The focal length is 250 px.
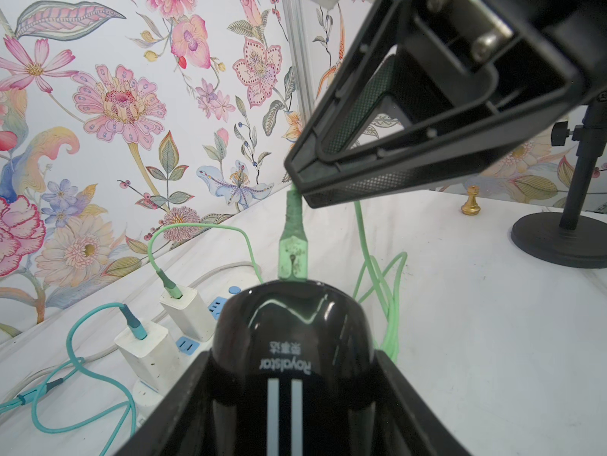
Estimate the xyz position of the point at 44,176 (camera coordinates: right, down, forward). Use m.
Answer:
(-0.449, -0.084, 0.425)

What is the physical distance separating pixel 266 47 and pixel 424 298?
0.69 meters

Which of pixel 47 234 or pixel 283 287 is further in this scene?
pixel 47 234

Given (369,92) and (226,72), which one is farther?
(226,72)

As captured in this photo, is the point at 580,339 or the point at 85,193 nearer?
the point at 580,339

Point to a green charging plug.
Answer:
(293, 253)

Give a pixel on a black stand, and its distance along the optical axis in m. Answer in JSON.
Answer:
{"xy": [570, 240], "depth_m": 0.356}

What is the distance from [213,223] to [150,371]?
0.47 metres

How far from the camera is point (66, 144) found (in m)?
0.44

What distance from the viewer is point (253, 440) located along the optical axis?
0.06 metres

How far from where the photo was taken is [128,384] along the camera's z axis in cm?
30.2

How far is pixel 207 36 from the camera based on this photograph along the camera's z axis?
567mm

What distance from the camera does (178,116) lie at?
0.56m

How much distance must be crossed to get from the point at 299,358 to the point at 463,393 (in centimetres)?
24.8

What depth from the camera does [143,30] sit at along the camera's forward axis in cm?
48.1

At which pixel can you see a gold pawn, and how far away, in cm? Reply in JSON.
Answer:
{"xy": [471, 202], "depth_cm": 47.1}

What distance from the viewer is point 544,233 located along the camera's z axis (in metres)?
0.38

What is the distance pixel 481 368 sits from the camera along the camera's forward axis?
0.25m

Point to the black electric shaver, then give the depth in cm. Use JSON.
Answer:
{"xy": [293, 327], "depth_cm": 7.1}

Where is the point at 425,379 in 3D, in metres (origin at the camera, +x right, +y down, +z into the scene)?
(0.117, 0.136, 0.254)

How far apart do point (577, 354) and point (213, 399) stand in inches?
13.32
